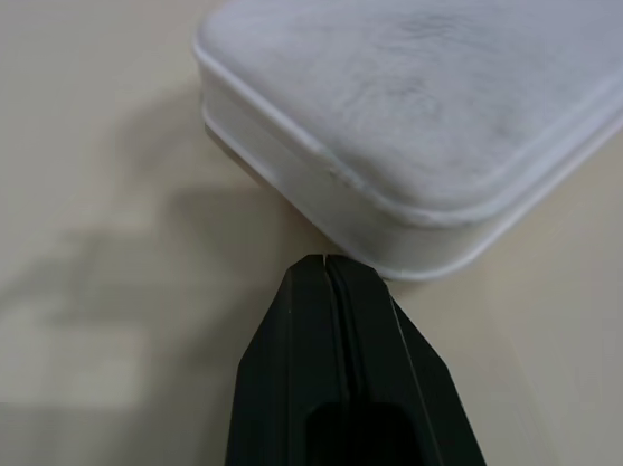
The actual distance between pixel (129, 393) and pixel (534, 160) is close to nine centimetres.
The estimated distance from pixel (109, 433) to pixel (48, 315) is three centimetres.
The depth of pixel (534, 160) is eight centimetres.
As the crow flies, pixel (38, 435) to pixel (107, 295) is three centimetres.
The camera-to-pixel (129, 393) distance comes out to nine centimetres.
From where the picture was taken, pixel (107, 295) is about ten centimetres away.
